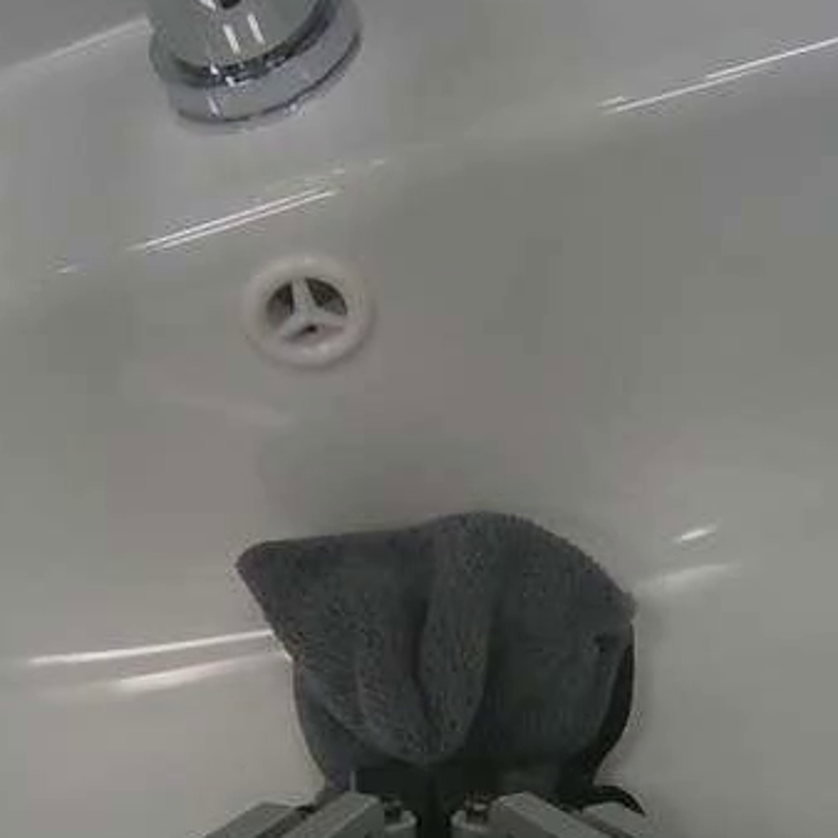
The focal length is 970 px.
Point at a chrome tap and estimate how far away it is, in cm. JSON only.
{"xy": [241, 23], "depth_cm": 20.6}
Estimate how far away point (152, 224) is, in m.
0.215
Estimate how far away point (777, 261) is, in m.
0.204
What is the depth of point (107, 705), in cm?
26.8
